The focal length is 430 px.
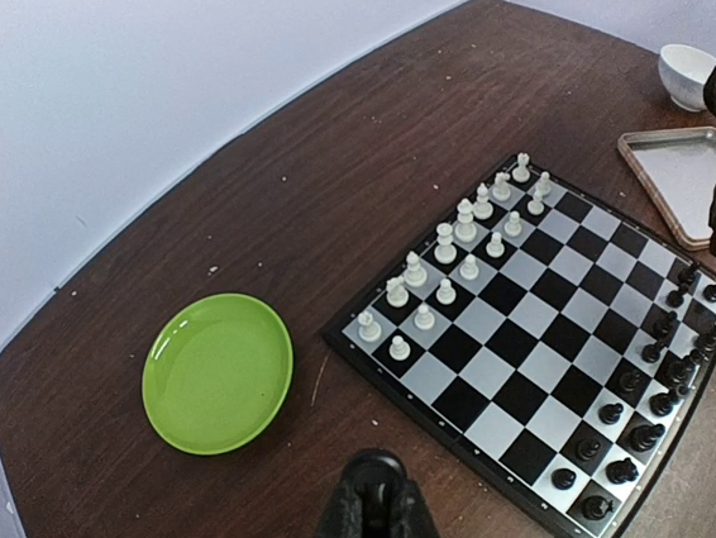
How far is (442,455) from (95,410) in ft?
1.12

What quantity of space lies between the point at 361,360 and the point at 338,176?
23.3 centimetres

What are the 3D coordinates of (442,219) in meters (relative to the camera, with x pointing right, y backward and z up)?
(0.083, -0.416, 0.049)

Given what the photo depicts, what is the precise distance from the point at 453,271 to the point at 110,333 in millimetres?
369

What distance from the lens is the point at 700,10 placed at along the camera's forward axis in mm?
464

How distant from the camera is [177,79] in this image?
1.598 ft

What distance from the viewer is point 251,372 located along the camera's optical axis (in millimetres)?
355

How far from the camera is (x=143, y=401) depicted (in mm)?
341

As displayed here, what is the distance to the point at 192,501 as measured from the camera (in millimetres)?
301

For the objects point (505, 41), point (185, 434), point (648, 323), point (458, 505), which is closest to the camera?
point (458, 505)

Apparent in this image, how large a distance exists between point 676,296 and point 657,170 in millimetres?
186

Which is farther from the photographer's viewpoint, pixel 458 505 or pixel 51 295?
pixel 51 295

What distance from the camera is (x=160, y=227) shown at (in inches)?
19.52

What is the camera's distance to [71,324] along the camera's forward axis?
1.440 ft

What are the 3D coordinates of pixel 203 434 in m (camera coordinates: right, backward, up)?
(-0.132, -0.327, -0.139)

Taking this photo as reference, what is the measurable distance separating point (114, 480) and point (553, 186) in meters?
0.51

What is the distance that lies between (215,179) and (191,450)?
0.34 metres

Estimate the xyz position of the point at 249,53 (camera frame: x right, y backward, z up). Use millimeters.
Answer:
(-154, -538, 303)

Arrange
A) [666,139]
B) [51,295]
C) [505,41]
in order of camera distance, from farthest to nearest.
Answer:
1. [505,41]
2. [51,295]
3. [666,139]

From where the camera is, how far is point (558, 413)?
27.5 cm

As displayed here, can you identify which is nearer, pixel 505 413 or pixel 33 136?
pixel 505 413

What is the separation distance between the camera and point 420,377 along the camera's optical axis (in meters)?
0.31
